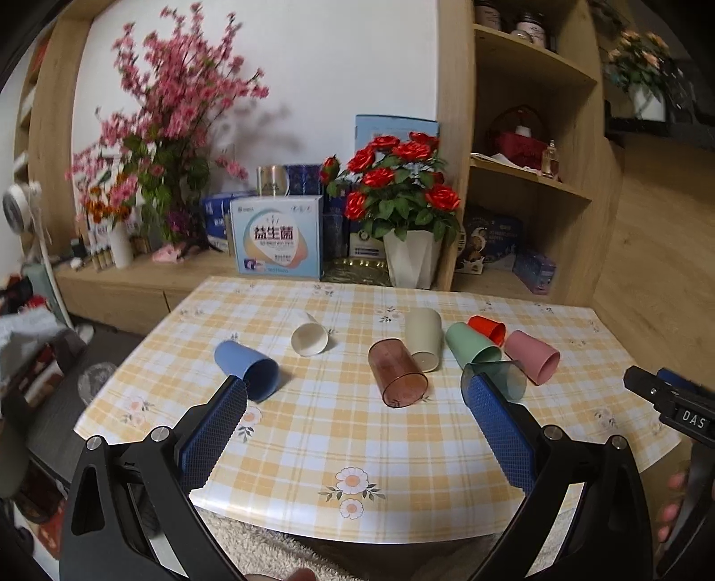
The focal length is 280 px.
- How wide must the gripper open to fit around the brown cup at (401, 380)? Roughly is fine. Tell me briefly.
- From the image, the width of the brown cup at (401, 380) is estimated at 6 centimeters.
